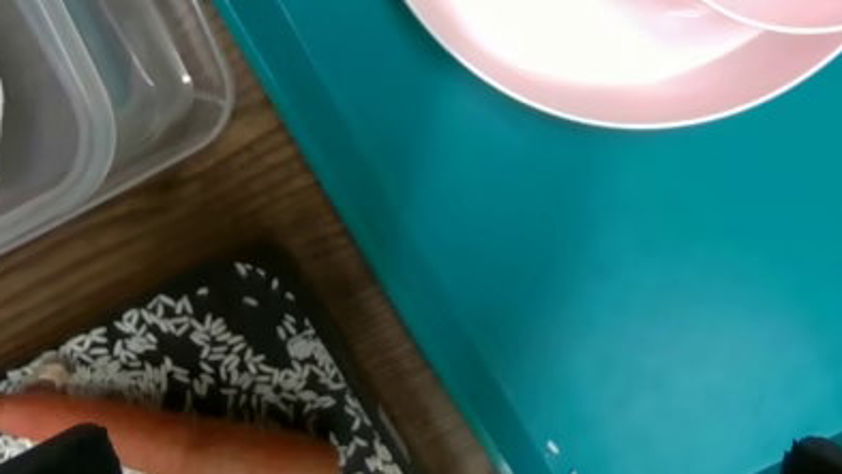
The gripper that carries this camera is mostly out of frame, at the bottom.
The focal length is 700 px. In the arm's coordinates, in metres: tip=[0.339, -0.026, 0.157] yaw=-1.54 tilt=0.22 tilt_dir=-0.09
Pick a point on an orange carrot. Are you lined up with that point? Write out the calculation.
Orange carrot: pixel (266, 468)
Going straight down, the gripper lands at: (438, 205)
Offset right in the picture ≈ -0.061 m
Offset up in the picture ≈ -0.089 m
Picture right, in the arm's axes = (cos(yaw), sin(yaw)) = (cos(-1.54), sin(-1.54)) = (0.031, -1.000)
Picture up, in the arm's axes = (-sin(yaw), cos(yaw)) = (1.000, 0.031)
Move = offset right × picture right + offset up × picture up = -0.061 × (0.031, -1.000) + (-0.089) × (1.000, 0.031) = (-0.091, 0.058) m
Target = tip + move = (0.339, -0.026) + (-0.091, 0.058) = (0.248, 0.032) m
Length of the move = √((-0.091)² + 0.058²) = 0.108 m
Lined up (within 0.02 m)? 0.108 ≥ 0.02, so no
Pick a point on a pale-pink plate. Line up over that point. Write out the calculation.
Pale-pink plate: pixel (551, 7)
Going straight down, the gripper lands at: (438, 205)
Offset right in the picture ≈ 0.036 m
Offset up in the picture ≈ 0.069 m
Picture right, in the arm's axes = (cos(yaw), sin(yaw)) = (cos(-1.54), sin(-1.54)) = (0.031, -1.000)
Picture up, in the arm's axes = (-sin(yaw), cos(yaw)) = (1.000, 0.031)
Move = offset right × picture right + offset up × picture up = 0.036 × (0.031, -1.000) + 0.069 × (1.000, 0.031) = (0.070, -0.034) m
Target = tip + move = (0.339, -0.026) + (0.070, -0.034) = (0.409, -0.060) m
Length of the move = √(0.070² + (-0.034)²) = 0.078 m
Lined up before moving (within 0.02 m)? 0.078 ≥ 0.02, so no
